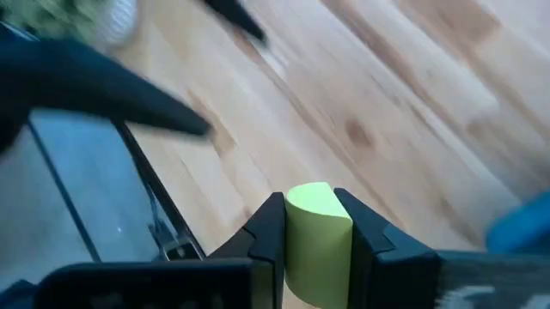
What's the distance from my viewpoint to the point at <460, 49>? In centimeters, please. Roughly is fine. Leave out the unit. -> 25
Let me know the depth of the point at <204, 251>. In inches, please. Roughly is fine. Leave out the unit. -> 15
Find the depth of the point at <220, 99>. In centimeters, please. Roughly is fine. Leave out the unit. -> 37
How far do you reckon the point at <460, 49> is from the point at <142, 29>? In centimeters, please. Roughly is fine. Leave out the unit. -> 43
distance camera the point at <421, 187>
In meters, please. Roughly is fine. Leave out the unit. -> 0.27
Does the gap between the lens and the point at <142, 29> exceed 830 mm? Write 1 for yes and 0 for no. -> 0
